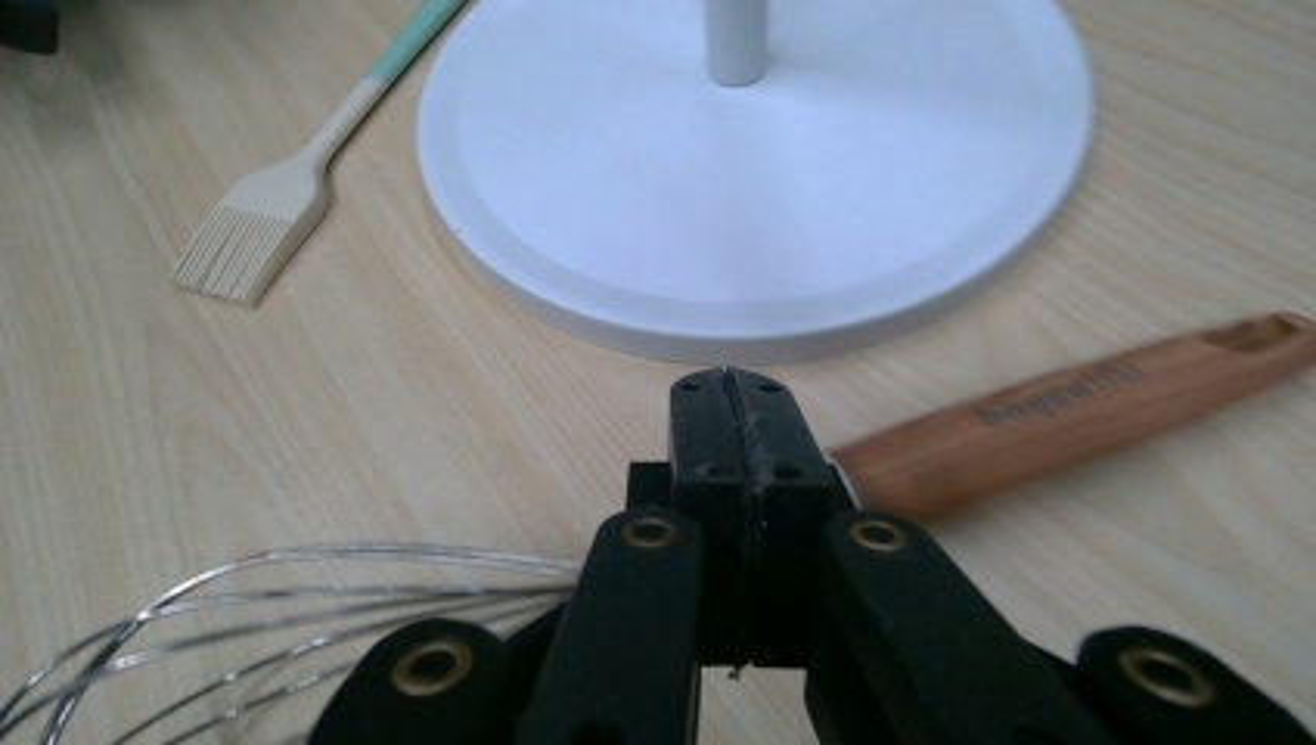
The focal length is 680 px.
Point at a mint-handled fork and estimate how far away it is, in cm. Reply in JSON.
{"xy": [259, 225], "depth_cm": 20.6}
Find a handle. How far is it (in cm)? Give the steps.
Pixel: (1022, 433)
Endpoints: (1066, 369), (1096, 454)
Size in pixels = √((1096 − 1066)² + (454 − 369)²) = 90 px
Physical size ≈ 2.0 cm
Distance from the camera = focal length × physical size ÷ size in pixels = 680 × 2.0 ÷ 90 = 15.1 cm
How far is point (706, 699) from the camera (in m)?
0.130
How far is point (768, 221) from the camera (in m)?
0.184
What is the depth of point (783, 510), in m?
0.075
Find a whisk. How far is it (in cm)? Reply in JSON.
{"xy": [262, 628], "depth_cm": 15.2}
